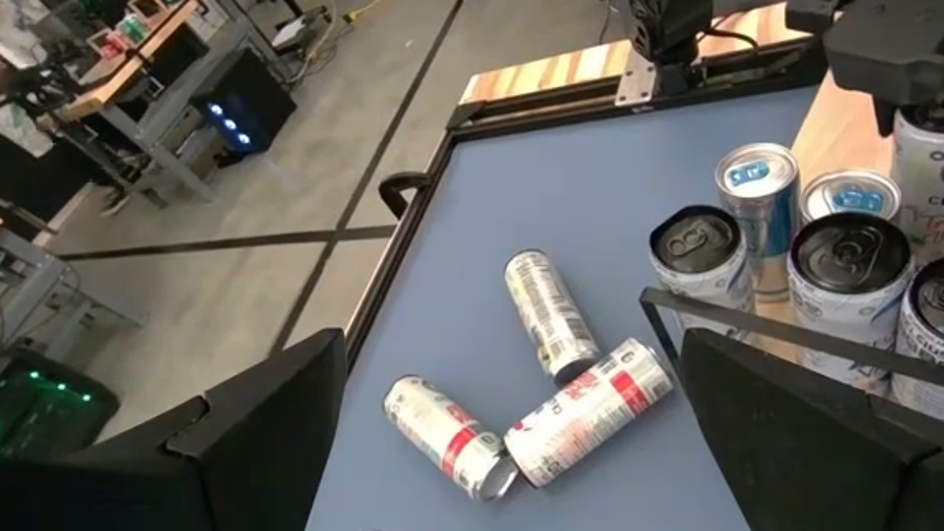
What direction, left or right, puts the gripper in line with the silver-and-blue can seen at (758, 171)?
right
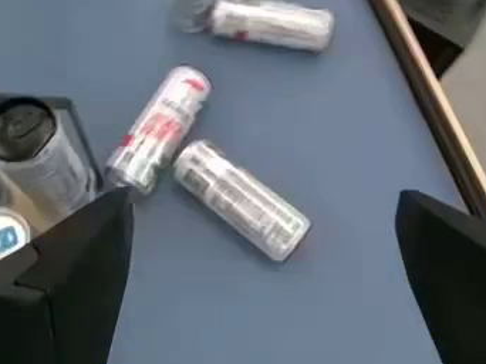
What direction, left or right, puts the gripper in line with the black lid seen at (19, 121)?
left
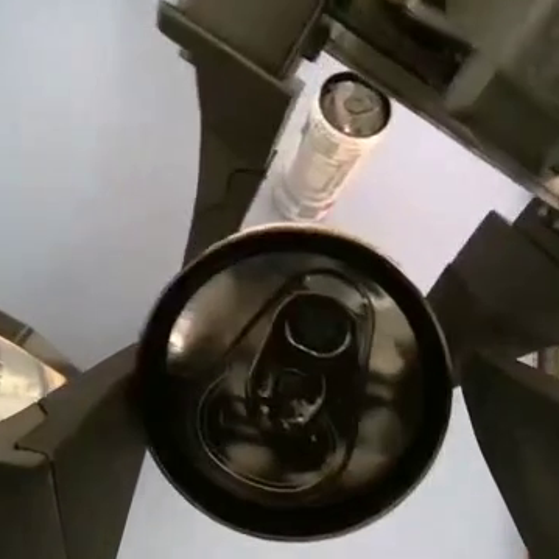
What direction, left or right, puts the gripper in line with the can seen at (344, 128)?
right
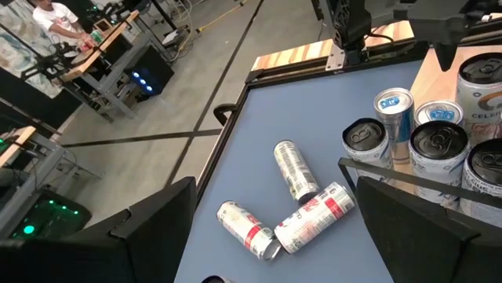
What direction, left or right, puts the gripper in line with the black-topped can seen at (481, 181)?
right
